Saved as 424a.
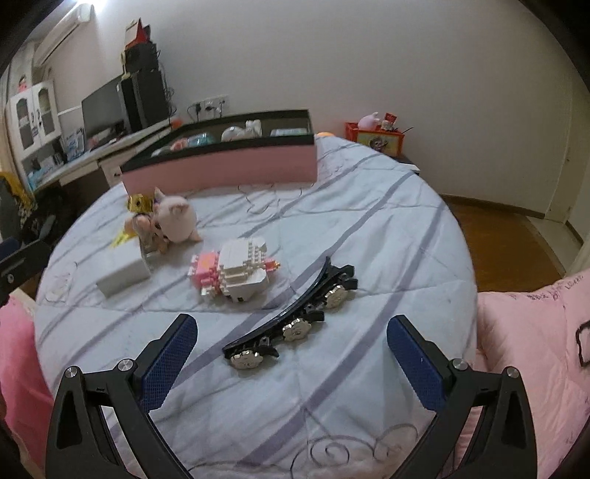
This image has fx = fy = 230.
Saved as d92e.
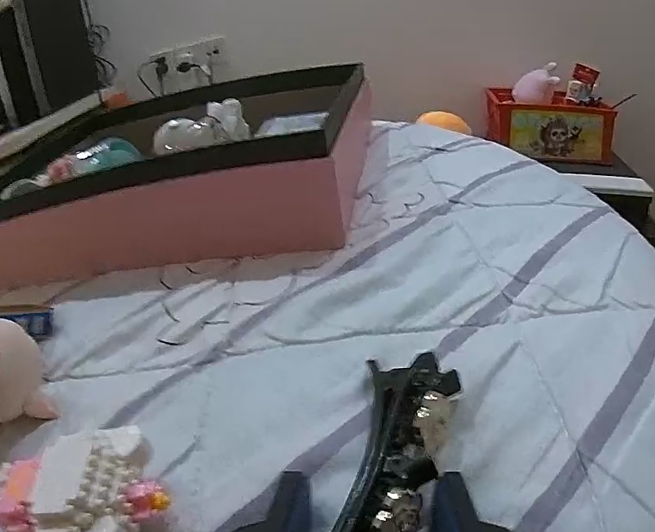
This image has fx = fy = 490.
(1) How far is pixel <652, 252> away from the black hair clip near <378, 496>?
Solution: Approx. 18.3 centimetres
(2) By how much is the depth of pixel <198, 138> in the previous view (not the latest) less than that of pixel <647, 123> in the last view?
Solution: 94.4 centimetres
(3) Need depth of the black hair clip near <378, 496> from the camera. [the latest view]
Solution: Approx. 9.9 centimetres
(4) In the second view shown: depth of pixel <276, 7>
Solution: Approx. 124.5 centimetres
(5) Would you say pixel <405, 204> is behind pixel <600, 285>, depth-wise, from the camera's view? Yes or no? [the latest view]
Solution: Yes
